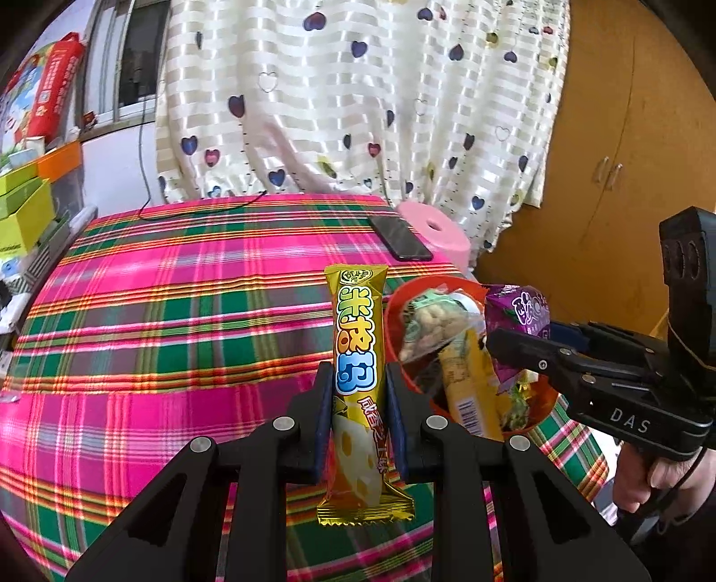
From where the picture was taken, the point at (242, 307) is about 12.3 in away.
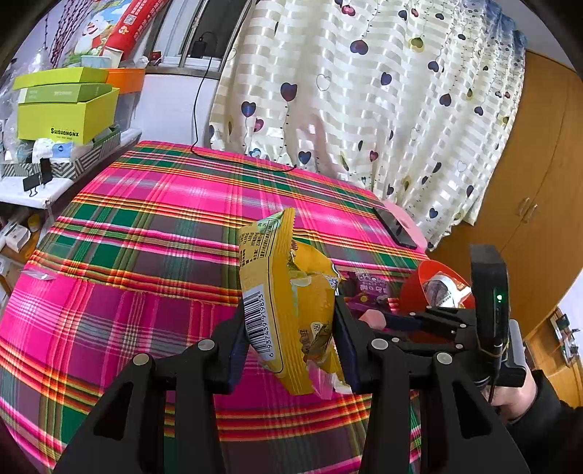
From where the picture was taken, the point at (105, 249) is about 7.9 in away.
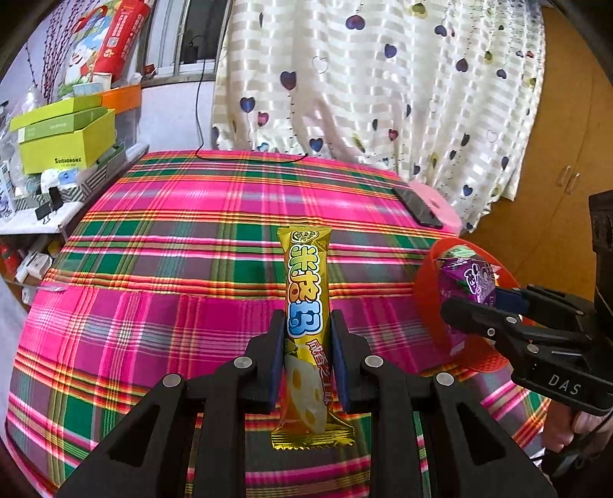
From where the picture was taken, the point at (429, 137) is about 27.5 in away.
